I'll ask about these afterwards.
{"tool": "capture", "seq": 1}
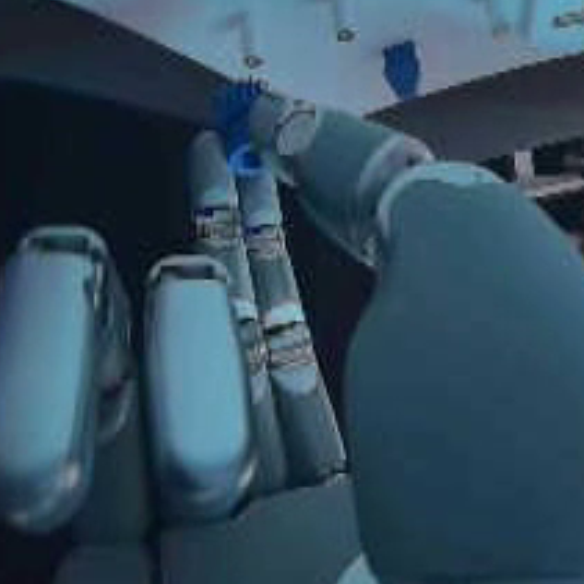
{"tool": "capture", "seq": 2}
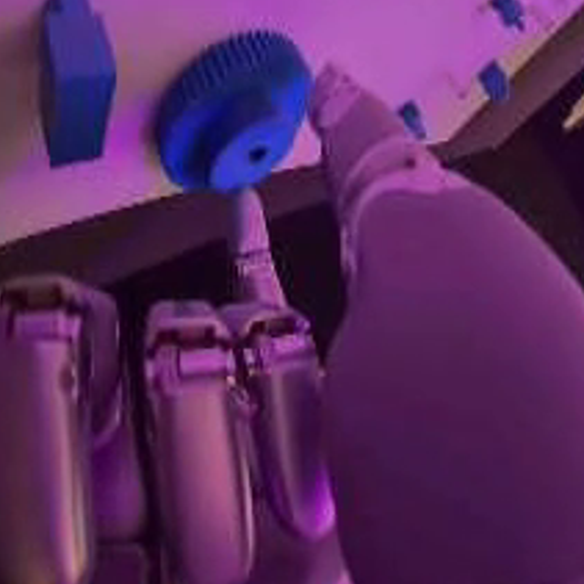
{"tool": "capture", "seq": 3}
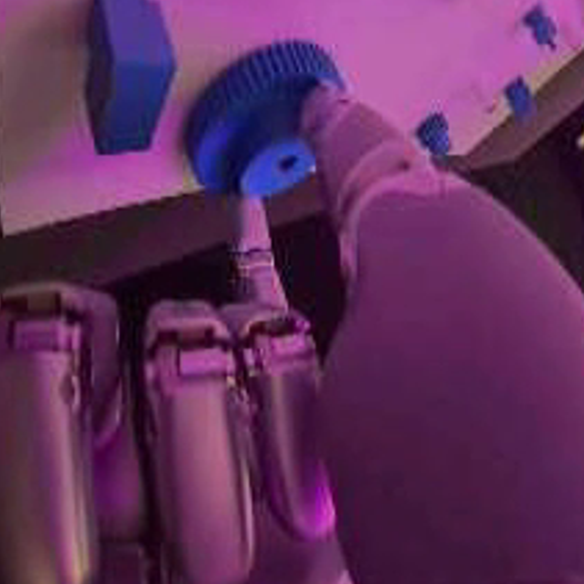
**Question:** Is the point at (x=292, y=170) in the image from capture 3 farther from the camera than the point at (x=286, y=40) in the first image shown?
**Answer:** nope

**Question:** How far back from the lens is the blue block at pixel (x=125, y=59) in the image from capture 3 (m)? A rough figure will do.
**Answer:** roughly 0.05 meters

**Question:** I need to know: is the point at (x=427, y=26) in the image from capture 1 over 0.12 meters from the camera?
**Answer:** yep

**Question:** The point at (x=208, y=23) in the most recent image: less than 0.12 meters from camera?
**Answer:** yep

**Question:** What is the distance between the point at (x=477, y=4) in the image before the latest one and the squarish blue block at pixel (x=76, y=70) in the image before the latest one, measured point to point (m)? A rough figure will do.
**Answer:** roughly 0.19 meters

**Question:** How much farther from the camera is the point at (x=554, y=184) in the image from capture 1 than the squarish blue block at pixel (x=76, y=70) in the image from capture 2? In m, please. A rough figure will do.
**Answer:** 1.12 meters

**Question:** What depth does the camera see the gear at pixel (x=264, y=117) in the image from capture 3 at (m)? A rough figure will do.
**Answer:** roughly 0.11 meters

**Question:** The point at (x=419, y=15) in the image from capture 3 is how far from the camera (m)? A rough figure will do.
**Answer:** roughly 0.12 meters

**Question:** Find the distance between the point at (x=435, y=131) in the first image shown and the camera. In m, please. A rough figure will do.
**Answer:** roughly 0.36 meters

